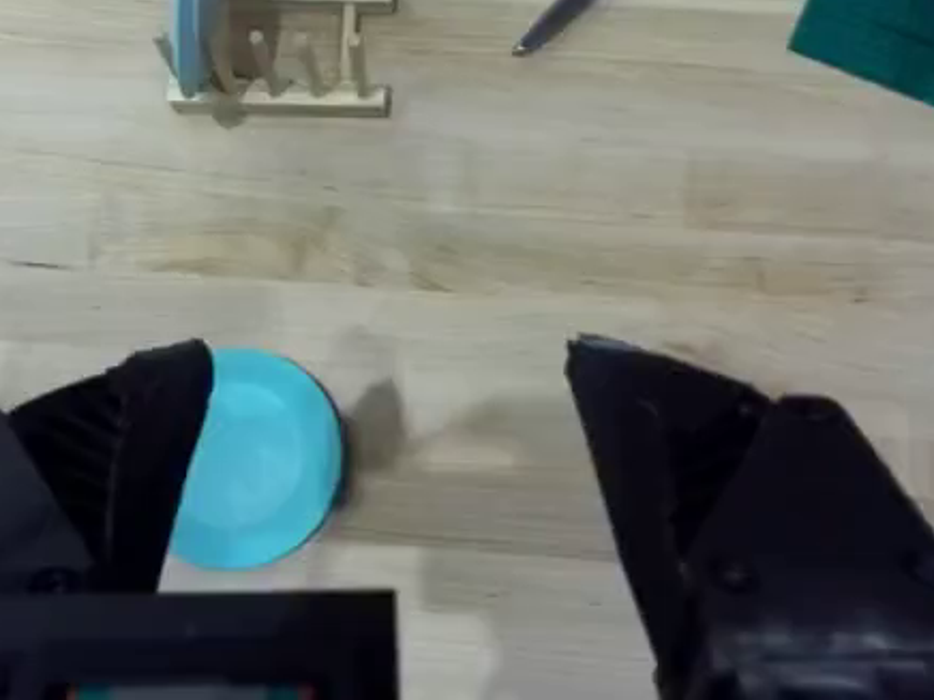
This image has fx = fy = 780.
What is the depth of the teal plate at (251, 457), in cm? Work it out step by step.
Real size: about 11.1 cm
Edges: (244, 569), (289, 357)
Size in pixels = sqrt((289 - 244)^2 + (569 - 357)^2) = 217 px
Depth = focal length * real size / size in pixels = 780 * 11.1 / 217 = 39.9 cm
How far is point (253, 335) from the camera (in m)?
0.43
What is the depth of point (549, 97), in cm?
45.6
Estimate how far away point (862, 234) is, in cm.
43.2
